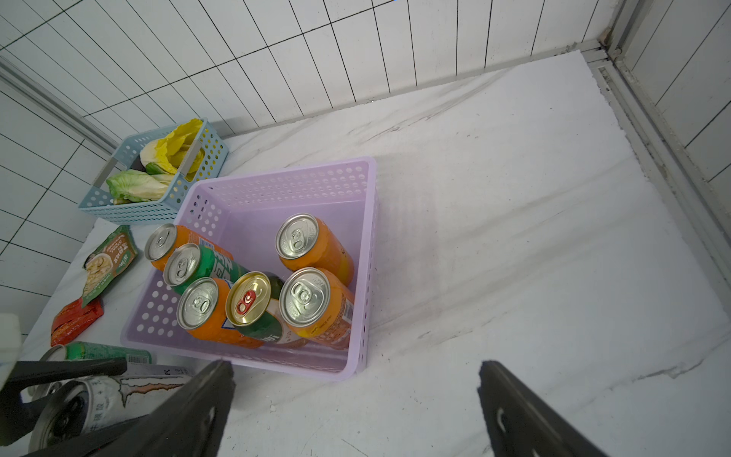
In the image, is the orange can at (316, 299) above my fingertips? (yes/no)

yes

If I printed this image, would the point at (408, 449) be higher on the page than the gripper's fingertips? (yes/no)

no

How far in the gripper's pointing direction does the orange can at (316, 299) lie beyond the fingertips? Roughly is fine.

about 0.13 m

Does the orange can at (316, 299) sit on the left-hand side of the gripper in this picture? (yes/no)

yes

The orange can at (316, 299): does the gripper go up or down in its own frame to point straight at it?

down

